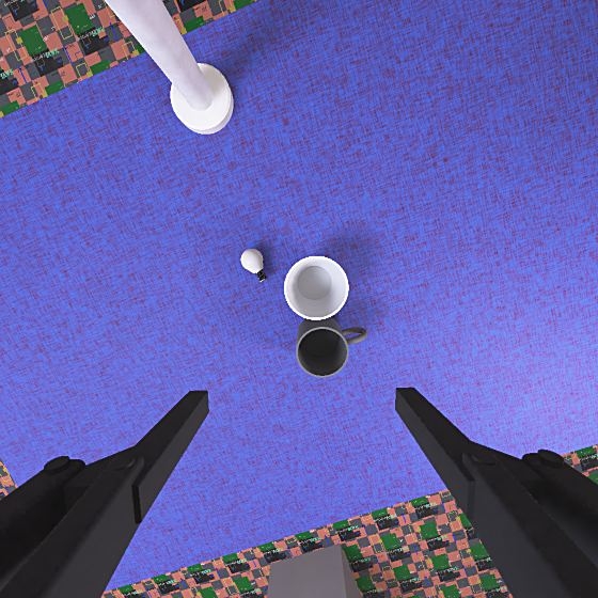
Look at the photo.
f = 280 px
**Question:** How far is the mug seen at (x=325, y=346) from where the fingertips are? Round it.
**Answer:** 39 centimeters

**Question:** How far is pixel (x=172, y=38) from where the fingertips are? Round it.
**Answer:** 37 centimeters

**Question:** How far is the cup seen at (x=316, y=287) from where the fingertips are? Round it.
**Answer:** 37 centimeters

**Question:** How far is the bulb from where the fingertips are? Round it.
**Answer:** 35 centimeters

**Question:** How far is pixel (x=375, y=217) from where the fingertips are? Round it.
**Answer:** 41 centimeters

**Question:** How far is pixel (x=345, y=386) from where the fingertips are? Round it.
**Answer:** 42 centimeters

